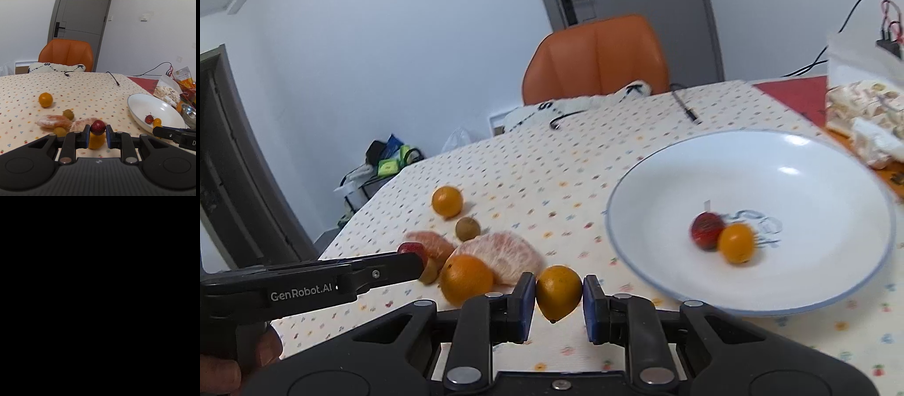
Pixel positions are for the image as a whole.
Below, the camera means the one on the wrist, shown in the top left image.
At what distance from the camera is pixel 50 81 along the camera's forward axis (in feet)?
1.352

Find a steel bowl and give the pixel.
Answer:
[193, 116]

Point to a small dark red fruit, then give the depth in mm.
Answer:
(98, 127), 142 mm

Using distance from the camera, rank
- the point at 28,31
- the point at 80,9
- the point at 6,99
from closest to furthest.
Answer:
1. the point at 6,99
2. the point at 28,31
3. the point at 80,9

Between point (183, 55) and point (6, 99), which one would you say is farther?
point (183, 55)

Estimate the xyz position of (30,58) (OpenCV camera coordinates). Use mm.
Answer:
(-999, -579, 1362)

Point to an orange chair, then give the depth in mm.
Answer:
(66, 55), 903 mm

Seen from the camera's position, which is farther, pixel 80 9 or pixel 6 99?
pixel 80 9

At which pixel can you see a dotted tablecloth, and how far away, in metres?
[17,90], 0.309 metres

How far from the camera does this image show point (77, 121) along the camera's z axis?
228 mm

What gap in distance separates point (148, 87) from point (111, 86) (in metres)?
0.270

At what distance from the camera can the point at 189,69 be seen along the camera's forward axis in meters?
0.612

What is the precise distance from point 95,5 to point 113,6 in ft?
0.964

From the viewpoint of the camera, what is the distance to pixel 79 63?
906 millimetres

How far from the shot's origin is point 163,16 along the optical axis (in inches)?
28.93

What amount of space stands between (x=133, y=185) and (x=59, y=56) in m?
1.001

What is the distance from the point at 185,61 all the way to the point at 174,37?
24.1 cm

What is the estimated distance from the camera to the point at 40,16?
1.106 metres

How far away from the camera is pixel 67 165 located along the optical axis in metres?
0.053

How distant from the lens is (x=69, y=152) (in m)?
0.068

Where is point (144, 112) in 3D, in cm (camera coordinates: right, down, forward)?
(14.6, 4.7, 33.3)
